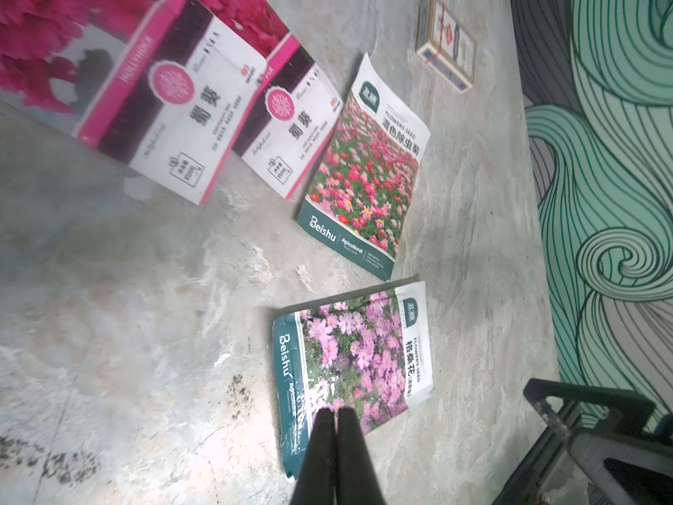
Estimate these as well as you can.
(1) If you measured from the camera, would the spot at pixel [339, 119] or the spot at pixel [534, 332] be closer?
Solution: the spot at pixel [339, 119]
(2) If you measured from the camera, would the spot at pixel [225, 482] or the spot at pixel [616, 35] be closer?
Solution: the spot at pixel [225, 482]
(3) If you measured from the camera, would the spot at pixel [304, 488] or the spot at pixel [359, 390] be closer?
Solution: the spot at pixel [304, 488]
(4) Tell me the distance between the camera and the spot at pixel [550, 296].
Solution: around 0.554 m
